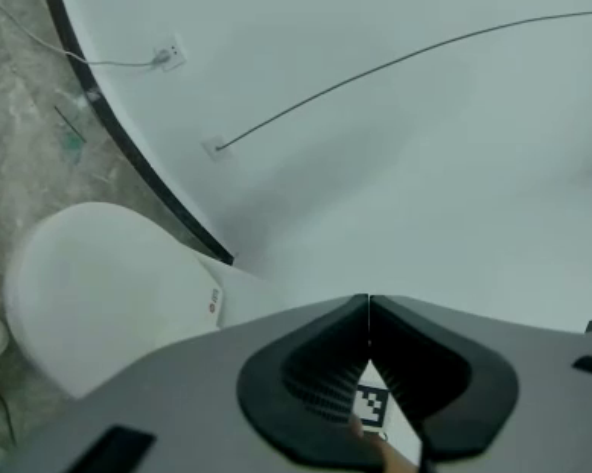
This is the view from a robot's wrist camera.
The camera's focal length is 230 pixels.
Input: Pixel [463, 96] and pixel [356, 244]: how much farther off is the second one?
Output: Approximately 48.1 cm
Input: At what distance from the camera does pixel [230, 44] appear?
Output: Approximately 49.7 cm
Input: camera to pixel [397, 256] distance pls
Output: Approximately 86.0 cm
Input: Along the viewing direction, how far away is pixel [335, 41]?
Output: Approximately 45.5 cm
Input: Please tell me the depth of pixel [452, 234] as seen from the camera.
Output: Approximately 78.6 cm
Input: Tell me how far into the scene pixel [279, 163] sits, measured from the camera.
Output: Approximately 78.0 cm
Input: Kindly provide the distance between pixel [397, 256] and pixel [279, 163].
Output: Approximately 57.7 cm
